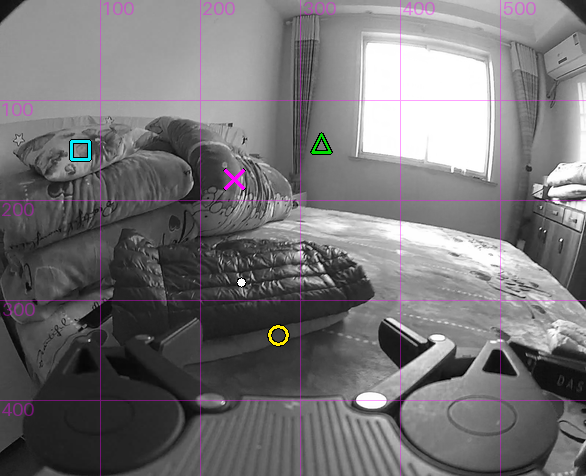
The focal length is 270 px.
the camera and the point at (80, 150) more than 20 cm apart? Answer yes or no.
yes
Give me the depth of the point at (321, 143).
That's 240 cm.
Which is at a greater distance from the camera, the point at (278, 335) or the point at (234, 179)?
The point at (234, 179) is further away.
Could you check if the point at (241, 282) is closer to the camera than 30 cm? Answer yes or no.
no
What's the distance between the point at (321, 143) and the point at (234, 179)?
approx 174 cm
